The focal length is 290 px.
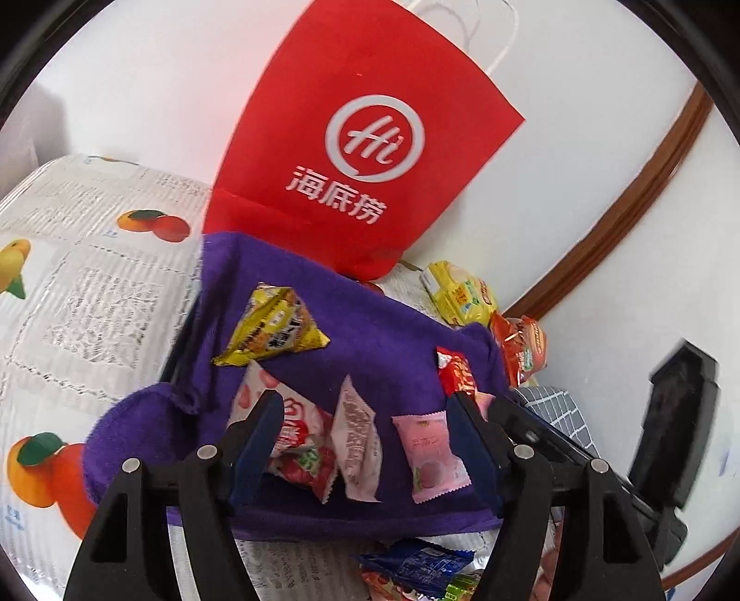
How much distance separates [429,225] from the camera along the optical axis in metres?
0.293

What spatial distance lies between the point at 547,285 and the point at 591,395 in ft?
0.942

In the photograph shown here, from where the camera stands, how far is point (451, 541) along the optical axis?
0.547 feet

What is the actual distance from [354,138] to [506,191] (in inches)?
12.67

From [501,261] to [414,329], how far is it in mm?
355

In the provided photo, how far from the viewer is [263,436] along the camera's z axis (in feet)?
0.287

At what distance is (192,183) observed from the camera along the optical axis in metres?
0.279

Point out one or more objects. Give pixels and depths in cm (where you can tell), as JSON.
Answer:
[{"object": "purple towel", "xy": [383, 333], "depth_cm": 28.1}, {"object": "strawberry packet", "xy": [296, 438], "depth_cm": 14.5}, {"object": "fruit-print cloth", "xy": [83, 287]}, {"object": "pale pink wafer packet", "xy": [356, 444], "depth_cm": 15.2}]

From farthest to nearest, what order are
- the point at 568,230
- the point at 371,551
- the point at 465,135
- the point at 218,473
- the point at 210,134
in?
the point at 568,230, the point at 210,134, the point at 465,135, the point at 371,551, the point at 218,473

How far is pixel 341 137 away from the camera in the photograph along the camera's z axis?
0.650 feet

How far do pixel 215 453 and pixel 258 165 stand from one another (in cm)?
22.4

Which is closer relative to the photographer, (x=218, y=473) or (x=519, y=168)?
(x=218, y=473)

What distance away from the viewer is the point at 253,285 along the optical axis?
8.57 inches

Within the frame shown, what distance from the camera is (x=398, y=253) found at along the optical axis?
32.0 centimetres

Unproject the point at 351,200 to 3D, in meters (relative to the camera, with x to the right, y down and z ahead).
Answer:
(-0.012, -0.113, 0.250)

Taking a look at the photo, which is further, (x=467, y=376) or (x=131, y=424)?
(x=467, y=376)

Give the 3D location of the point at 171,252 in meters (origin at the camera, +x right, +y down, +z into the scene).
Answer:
(-0.169, -0.059, 0.201)

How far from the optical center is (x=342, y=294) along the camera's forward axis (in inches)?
10.14
